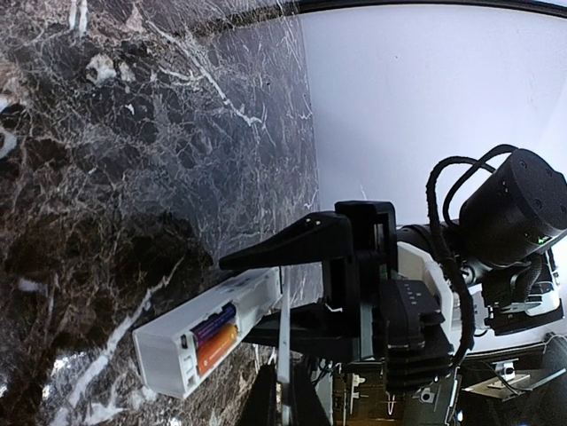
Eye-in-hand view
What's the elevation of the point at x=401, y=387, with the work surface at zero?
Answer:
4.1 inches
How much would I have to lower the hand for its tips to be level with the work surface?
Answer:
2.5 inches
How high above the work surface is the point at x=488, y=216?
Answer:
6.7 inches
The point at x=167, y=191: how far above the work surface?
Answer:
0.0 inches
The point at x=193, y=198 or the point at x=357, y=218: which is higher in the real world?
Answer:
The point at x=357, y=218
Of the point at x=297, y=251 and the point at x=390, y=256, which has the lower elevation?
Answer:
The point at x=297, y=251
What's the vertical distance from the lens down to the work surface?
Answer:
3.5 inches
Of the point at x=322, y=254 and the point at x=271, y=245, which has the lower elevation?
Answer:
The point at x=271, y=245
